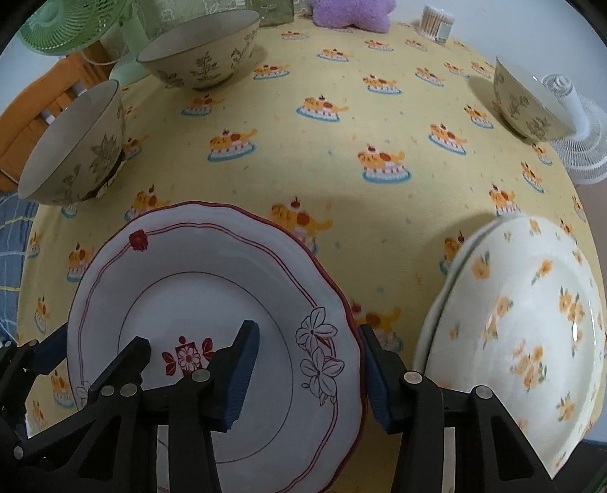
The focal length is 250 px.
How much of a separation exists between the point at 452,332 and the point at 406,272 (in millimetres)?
54

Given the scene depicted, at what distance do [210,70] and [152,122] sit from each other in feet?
0.267

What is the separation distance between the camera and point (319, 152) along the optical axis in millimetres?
169

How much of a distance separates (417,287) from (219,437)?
0.139m

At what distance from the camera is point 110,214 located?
158 millimetres

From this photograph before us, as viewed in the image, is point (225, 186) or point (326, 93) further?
point (326, 93)

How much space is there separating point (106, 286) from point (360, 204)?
16.4 cm

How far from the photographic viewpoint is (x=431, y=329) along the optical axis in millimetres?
92

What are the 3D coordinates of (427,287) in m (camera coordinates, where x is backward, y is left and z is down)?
(-0.134, -0.074, 0.023)

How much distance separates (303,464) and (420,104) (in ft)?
0.926

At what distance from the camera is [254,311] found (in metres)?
0.116

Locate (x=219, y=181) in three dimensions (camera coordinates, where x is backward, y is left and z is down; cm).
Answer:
(-16.2, 5.8, -4.6)

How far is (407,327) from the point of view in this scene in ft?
0.413

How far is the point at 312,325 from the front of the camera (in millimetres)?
98

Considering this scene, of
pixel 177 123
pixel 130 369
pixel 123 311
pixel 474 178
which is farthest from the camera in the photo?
pixel 177 123

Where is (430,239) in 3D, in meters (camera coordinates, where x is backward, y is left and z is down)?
(-0.144, -0.081, -0.006)

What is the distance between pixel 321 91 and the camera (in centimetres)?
19.7

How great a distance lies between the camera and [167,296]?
12.1 cm

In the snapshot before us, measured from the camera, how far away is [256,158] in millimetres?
168

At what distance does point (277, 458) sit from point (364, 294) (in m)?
0.097

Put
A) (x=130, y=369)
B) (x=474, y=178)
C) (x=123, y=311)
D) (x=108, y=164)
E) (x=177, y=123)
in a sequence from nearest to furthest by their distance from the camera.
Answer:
1. (x=130, y=369)
2. (x=123, y=311)
3. (x=108, y=164)
4. (x=474, y=178)
5. (x=177, y=123)

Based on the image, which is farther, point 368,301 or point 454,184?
point 454,184
